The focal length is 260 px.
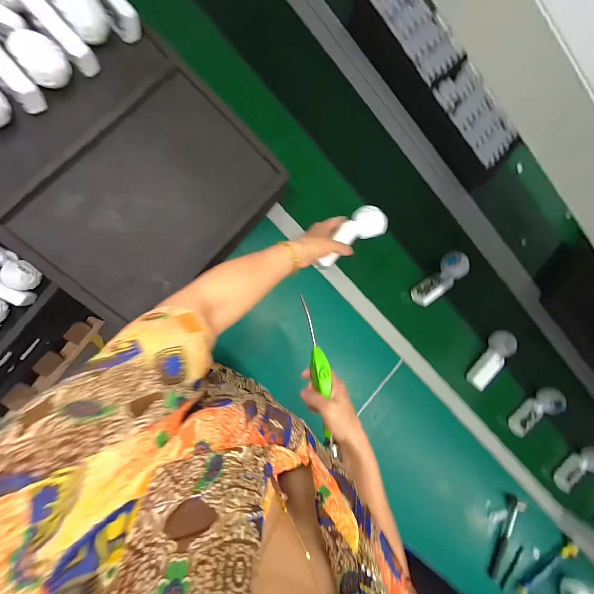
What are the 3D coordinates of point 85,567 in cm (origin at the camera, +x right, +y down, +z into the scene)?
(-8.4, 10.7, 10.3)

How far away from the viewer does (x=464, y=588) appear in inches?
30.75

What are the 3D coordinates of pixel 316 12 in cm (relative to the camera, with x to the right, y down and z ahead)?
(4.9, -71.7, 65.1)

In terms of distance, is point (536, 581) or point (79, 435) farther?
point (536, 581)

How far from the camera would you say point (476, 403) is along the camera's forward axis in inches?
30.63

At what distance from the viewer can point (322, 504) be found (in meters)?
0.217

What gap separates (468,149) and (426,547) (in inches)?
49.58

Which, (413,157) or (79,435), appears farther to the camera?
(413,157)

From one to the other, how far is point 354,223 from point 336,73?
45.4 centimetres

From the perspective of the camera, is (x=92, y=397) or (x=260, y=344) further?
(x=260, y=344)

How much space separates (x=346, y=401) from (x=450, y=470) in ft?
2.422

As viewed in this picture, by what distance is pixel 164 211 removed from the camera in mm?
496

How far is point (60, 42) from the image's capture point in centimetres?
39.3

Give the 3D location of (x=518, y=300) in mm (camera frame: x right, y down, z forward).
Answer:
(714, 10, 835)

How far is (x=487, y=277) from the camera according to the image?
78.2 centimetres

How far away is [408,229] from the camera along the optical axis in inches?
28.17

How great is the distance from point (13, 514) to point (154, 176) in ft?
1.682

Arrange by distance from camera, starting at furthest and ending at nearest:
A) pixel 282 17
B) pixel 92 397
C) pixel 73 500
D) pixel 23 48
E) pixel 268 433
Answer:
pixel 282 17
pixel 23 48
pixel 268 433
pixel 92 397
pixel 73 500

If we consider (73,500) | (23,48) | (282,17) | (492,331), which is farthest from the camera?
(492,331)

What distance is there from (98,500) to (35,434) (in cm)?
4.4

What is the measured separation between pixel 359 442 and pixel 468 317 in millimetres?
670

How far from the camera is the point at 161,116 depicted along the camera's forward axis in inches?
18.08

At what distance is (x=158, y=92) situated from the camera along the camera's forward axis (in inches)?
17.81
